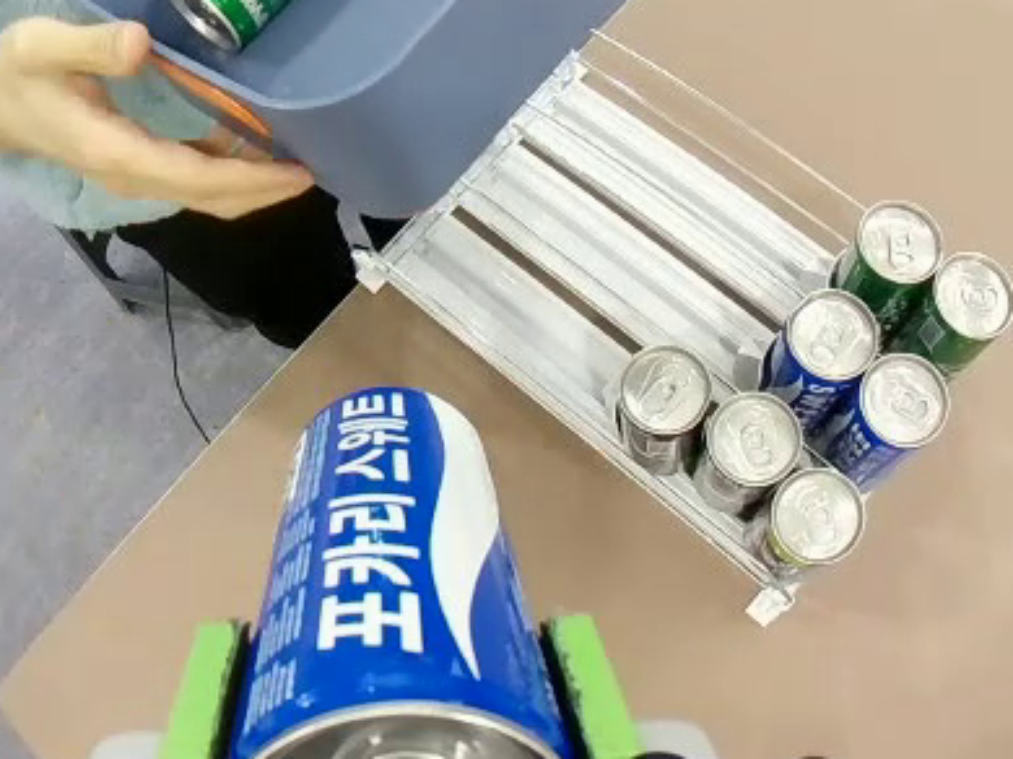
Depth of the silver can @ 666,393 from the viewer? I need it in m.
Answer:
I'd say 0.496 meters.
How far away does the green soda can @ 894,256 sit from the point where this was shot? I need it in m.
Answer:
Looks like 0.471 meters.
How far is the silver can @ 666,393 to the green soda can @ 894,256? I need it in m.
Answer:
Straight line: 0.154 meters.
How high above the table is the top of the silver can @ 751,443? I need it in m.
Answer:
Its top is 0.125 meters up.
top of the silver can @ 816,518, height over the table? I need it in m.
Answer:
It reaches 0.126 meters.
